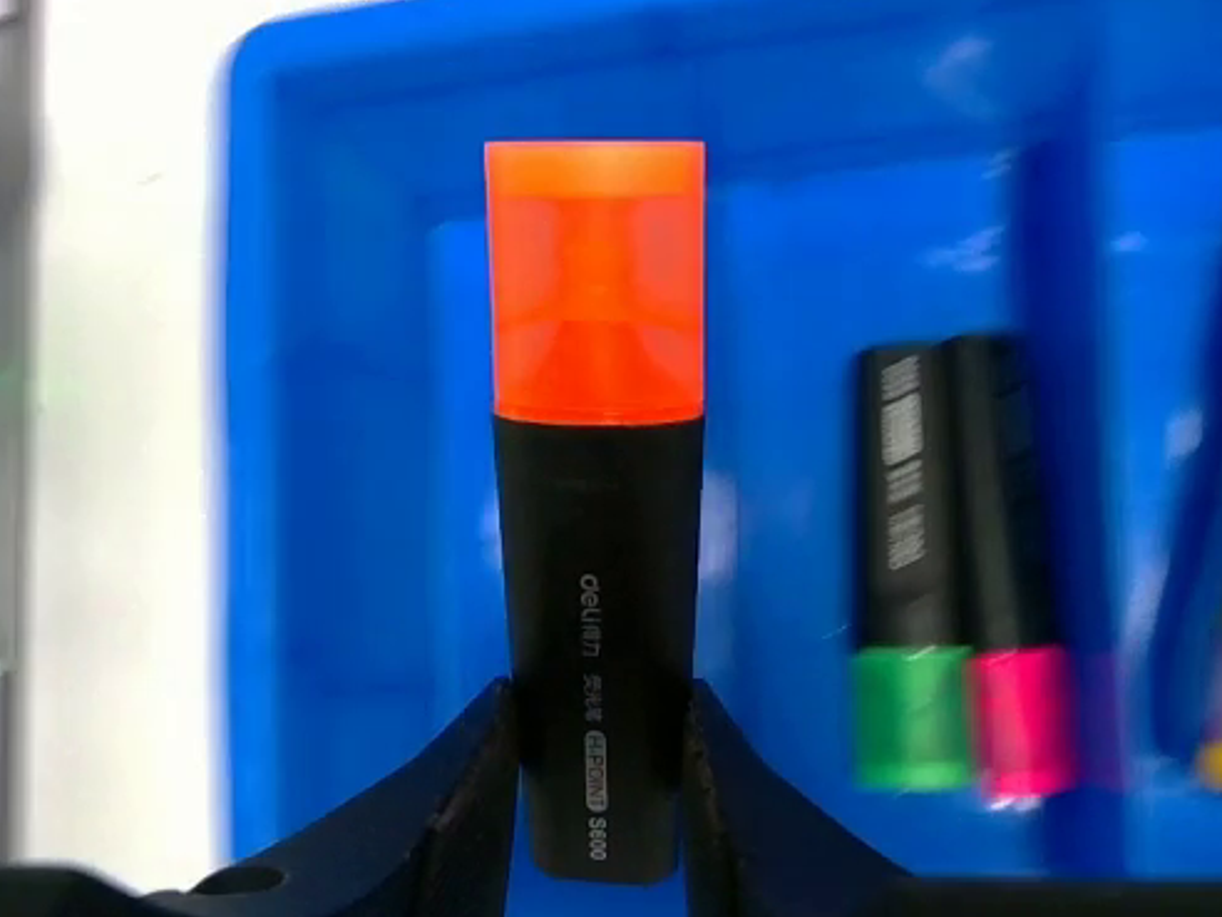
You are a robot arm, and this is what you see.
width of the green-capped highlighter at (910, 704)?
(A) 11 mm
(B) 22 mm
B

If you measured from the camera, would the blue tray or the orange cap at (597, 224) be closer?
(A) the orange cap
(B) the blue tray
A

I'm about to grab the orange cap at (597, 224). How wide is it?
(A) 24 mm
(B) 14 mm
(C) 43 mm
A

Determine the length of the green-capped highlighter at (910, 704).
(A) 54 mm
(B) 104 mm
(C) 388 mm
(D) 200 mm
B

